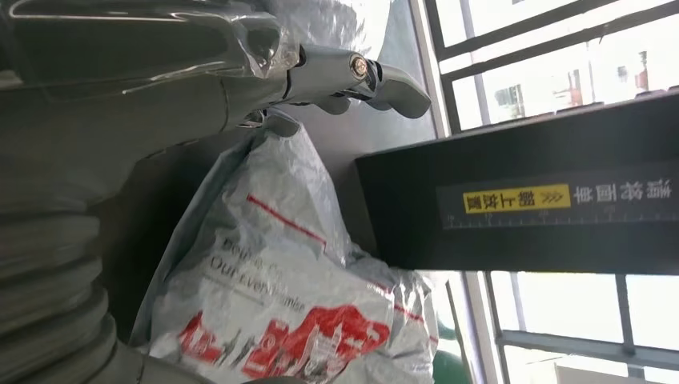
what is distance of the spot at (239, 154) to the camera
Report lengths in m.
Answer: 0.194 m.
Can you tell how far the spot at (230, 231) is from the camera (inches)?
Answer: 7.0 in.
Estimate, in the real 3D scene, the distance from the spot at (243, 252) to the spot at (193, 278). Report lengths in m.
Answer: 0.027 m.
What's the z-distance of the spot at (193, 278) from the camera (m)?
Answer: 0.167 m.
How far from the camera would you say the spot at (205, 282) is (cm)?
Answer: 16.9 cm.
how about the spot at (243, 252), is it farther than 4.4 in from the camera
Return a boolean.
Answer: True
